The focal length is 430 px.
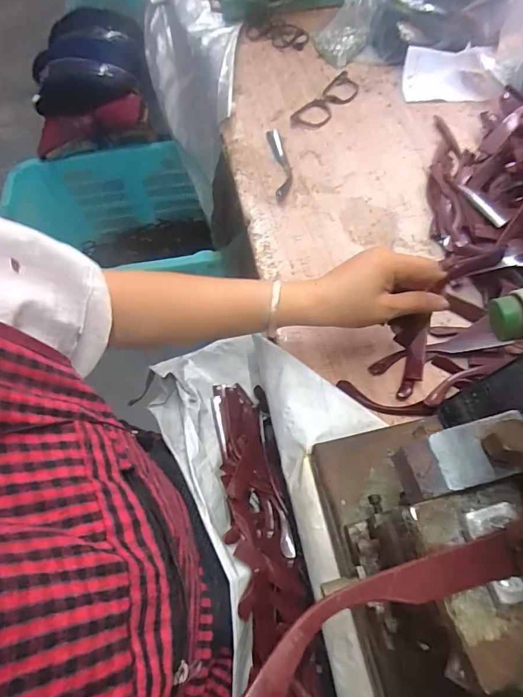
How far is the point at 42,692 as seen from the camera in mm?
171

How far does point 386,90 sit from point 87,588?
0.766m

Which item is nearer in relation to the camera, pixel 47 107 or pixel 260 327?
pixel 260 327

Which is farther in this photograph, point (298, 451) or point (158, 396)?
point (158, 396)

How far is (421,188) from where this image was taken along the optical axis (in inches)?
22.41

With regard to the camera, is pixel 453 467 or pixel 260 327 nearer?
pixel 453 467

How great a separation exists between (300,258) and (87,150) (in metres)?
1.109

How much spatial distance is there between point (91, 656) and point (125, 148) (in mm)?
1413

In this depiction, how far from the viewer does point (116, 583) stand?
8.78 inches

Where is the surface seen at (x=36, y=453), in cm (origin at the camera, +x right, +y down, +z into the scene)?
(-12.9, 6.1, 24.8)

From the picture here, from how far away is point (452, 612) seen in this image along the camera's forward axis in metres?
0.196

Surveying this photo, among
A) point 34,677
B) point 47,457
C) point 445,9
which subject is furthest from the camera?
point 445,9

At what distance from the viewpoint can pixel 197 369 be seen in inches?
24.43

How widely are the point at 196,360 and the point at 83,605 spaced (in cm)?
43.8

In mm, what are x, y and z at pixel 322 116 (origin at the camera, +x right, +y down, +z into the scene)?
(96, -364, 667)

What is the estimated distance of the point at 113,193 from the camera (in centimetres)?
146.0

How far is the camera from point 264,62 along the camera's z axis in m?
0.751

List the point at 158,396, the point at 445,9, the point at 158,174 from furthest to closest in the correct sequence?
the point at 158,174
the point at 445,9
the point at 158,396

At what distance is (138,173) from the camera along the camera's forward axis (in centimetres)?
139.9

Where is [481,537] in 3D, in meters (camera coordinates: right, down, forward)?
(0.104, 0.089, 0.202)

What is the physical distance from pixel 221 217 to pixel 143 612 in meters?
0.925

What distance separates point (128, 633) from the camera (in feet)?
0.712

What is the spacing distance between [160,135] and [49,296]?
1.126 m
